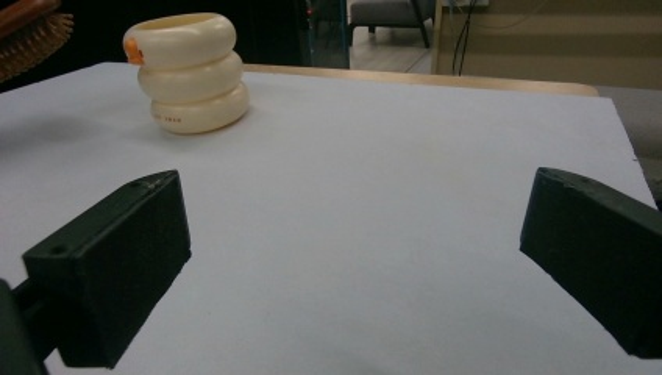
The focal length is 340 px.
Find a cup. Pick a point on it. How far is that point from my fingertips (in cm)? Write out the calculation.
Where the fingertips would meet: pixel (357, 213), depth ≈ 11.2 cm
Cup: pixel (188, 74), depth ≈ 30.9 cm
Ahead = object depth - fingertip depth = 30.9 - 11.2 = 19.7 cm
Right of the fingertips ≈ -13.9 cm
Down from the fingertips ≈ -11.3 cm
Straight-line distance = √(ahead² + right² + down²) = √(19.7² + (-13.9)² + (-11.3)²) = 26.6 cm
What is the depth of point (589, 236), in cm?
7.3
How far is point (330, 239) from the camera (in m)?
0.20
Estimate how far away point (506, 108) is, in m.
0.33
